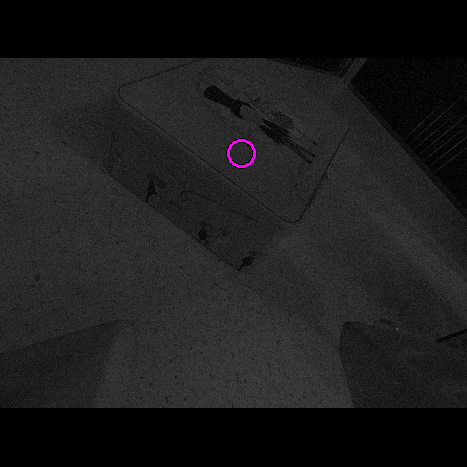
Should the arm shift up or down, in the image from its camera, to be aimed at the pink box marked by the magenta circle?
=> Needs to go up.
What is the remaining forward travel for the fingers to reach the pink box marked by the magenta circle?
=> 17.2 centimetres ahead.
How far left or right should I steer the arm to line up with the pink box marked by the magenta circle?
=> Estimate: 0.2 centimetres right.
